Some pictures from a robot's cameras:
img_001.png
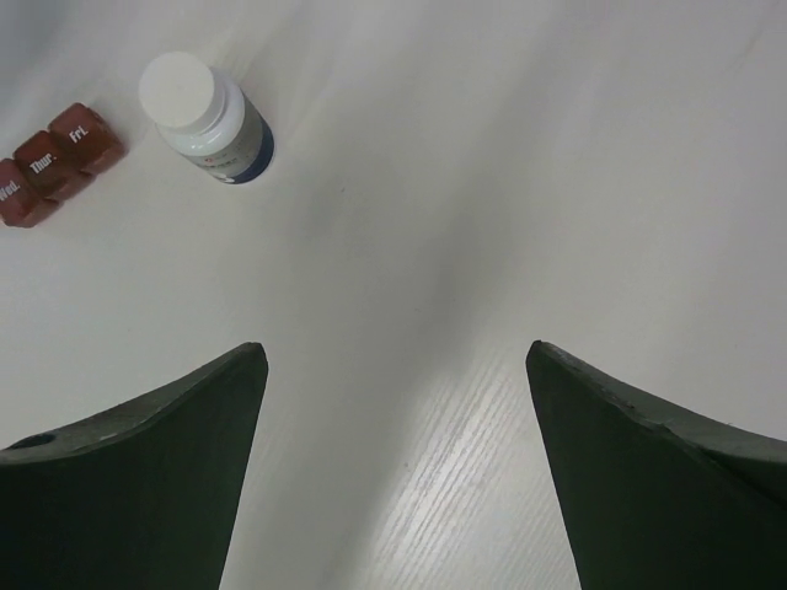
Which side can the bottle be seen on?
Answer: Left.
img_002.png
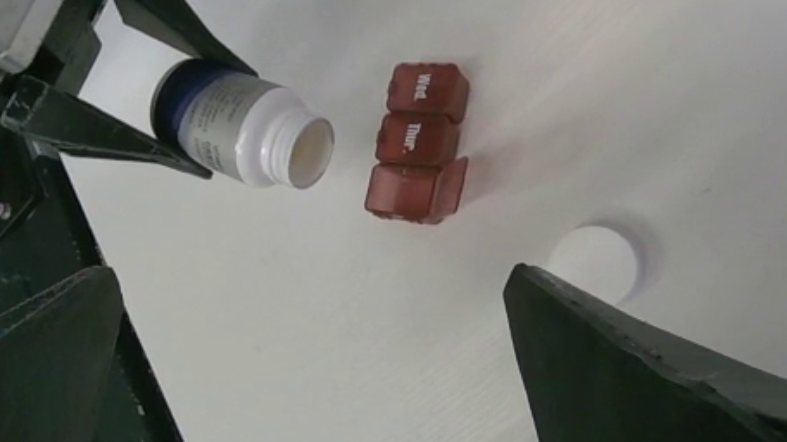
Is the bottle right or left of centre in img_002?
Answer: Left.
